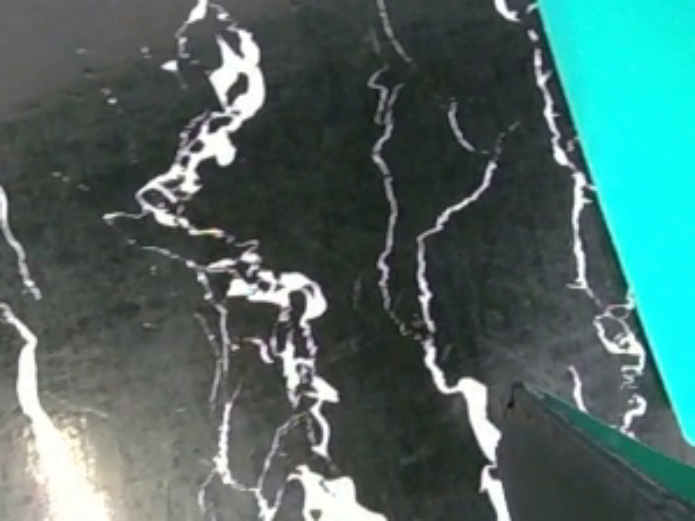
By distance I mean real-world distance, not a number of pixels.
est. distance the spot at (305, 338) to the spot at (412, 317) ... 0.03 metres.
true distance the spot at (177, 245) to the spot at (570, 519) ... 0.20 metres.
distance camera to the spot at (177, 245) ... 0.29 metres.
